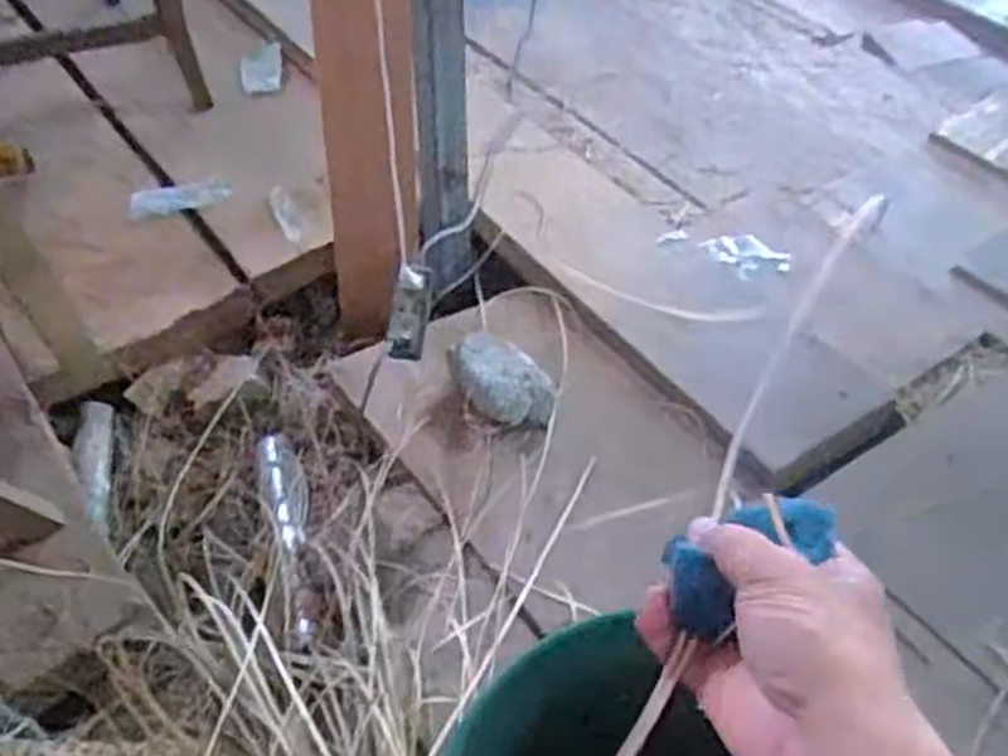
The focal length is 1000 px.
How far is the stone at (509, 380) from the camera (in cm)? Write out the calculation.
Opposite edges: (459, 340), (545, 426)
Actual size ≈ 14.3 cm
Size in the image = √((545 - 459)² + (426 - 340)²) = 122 px
Distance = focal length · actual size / size in the image = 1000 · 14.3 / 122 = 117.2 cm
